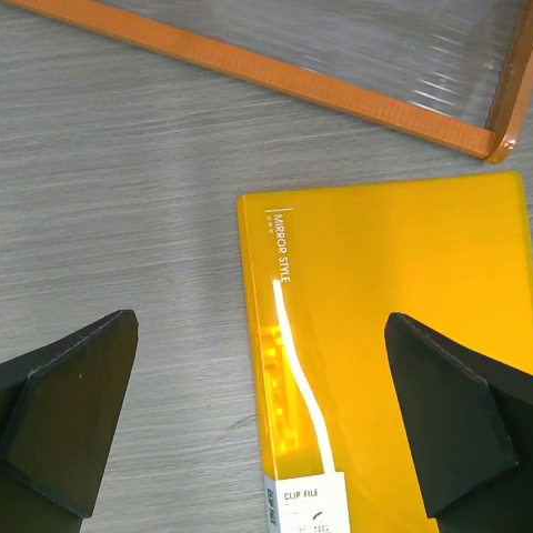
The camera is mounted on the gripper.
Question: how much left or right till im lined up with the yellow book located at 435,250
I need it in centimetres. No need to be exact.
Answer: Probably 14 centimetres right.

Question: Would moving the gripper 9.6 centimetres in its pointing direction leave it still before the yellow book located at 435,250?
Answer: Yes

